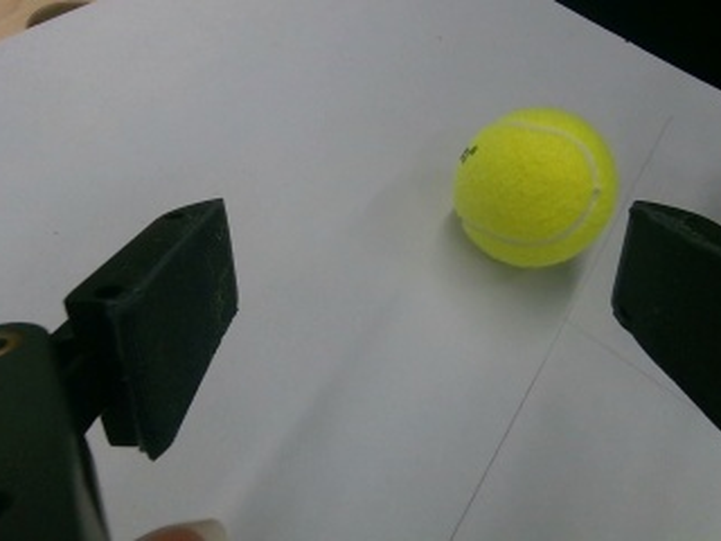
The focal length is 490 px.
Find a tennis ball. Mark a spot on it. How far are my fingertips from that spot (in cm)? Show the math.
Where the fingertips would meet: pixel (415, 249), depth ≈ 10.8 cm
Tennis ball: pixel (535, 183), depth ≈ 18.0 cm
Ahead = object depth - fingertip depth = 18.0 - 10.8 = 7.2 cm
Right of the fingertips ≈ 4.7 cm
Down from the fingertips ≈ -2.7 cm
Distance = √(ahead² + right² + down²) = √(7.2² + 4.7² + (-2.7)²) = 9.0 cm
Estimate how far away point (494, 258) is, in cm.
21.2
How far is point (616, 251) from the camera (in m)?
0.25
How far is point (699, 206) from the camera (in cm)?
27.9
